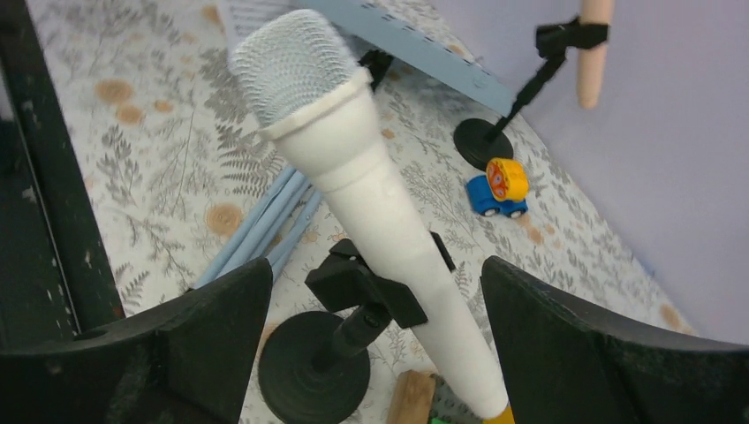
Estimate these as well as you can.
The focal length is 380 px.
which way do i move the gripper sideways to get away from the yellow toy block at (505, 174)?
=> Left
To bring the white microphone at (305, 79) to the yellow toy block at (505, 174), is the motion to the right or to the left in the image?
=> Right
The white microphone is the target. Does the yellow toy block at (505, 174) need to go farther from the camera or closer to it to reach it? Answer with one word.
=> Closer
